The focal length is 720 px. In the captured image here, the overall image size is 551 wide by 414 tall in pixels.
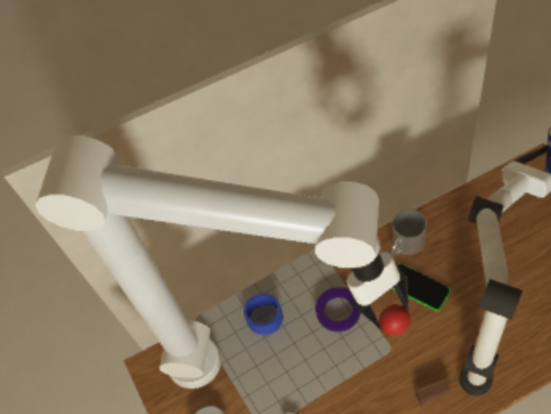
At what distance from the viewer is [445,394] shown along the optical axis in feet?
5.321

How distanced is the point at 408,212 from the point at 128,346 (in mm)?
1347

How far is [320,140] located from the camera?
205.1 cm

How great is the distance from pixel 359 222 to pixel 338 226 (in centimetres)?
3.5

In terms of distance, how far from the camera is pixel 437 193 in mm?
2600

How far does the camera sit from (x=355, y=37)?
180.9 centimetres

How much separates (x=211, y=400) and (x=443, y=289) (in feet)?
2.092

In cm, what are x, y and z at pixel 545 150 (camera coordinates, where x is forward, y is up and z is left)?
(170.2, 13.8, -64.8)

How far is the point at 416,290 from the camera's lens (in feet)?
5.896

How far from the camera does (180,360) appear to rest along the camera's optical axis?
64.43 inches

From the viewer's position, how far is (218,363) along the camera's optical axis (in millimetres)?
1750

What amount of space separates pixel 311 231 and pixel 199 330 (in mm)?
625

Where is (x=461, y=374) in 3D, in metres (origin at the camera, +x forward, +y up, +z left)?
(1.635, -0.392, -0.434)

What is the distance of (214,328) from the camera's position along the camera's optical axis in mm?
1824

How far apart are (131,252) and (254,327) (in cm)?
57.2

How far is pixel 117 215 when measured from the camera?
119.8 centimetres

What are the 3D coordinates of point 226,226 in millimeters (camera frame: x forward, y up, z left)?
(1158, -32, 76)
